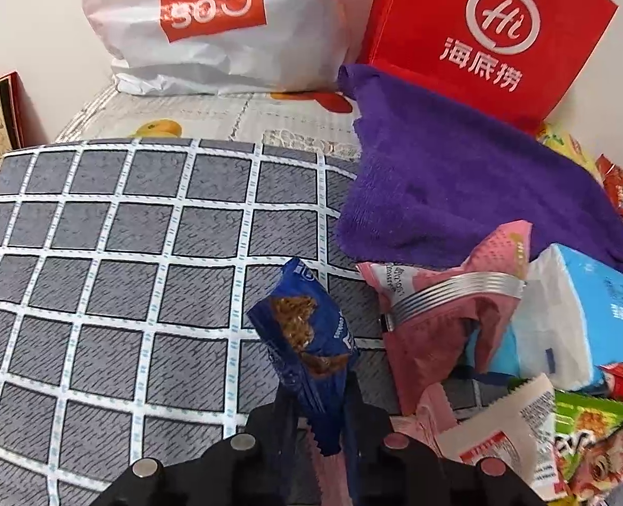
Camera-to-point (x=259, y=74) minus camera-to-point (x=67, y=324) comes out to 5.6 inches.
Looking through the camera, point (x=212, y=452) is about 2.6 inches away.
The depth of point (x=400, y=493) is 2.2 inches.
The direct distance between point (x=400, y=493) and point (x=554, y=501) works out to 5.2 inches.
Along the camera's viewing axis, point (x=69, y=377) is 4.4 inches out.
